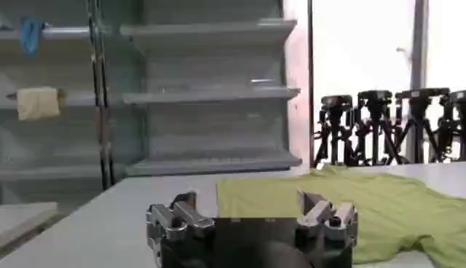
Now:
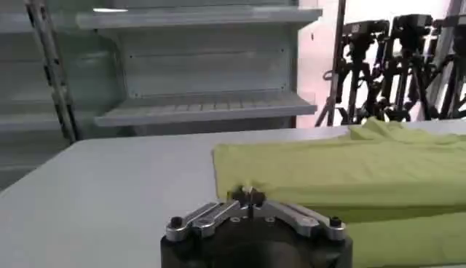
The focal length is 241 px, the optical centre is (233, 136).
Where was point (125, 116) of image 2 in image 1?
[150, 167]
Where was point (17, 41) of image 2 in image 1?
[72, 111]
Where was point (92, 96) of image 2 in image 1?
[126, 152]
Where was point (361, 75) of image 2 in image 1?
[339, 135]
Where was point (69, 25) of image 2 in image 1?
[116, 101]
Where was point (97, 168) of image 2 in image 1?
[143, 192]
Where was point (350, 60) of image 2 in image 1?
[329, 124]
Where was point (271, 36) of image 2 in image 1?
[266, 105]
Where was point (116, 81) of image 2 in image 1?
[142, 141]
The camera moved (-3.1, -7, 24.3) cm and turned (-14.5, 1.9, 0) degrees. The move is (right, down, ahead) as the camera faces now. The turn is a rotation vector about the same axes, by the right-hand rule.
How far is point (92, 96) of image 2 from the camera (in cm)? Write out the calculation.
Same point in image 1: (126, 152)
Lens distortion: small
With the camera's turn undone = (126, 152) rotated by (14.5, -1.9, 0) degrees = (114, 90)
Parallax in x = 114 - 92 = 22 px
Pixels from centre = 114 - 233 = -119 px
Depth = (focal length * move right - pixels from centre * move ahead) / parallax = (241 * (-3.1) - (-119) * 24.3) / 22 = (-747.1 - (-2891.7)) / 22 = 2144.6 / 22 = 97.5 cm
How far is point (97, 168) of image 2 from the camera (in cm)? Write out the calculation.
Same point in image 1: (143, 192)
Lens distortion: small
With the camera's turn undone = (143, 192) rotated by (14.5, -1.9, 0) degrees = (136, 130)
Parallax in x = 136 - 97 = 39 px
Pixels from centre = 136 - 233 = -97 px
Depth = (focal length * move right - pixels from centre * move ahead) / parallax = (241 * (-3.1) - (-97) * 24.3) / 39 = (-747.1 - (-2357.1)) / 39 = 1610 / 39 = 41.3 cm
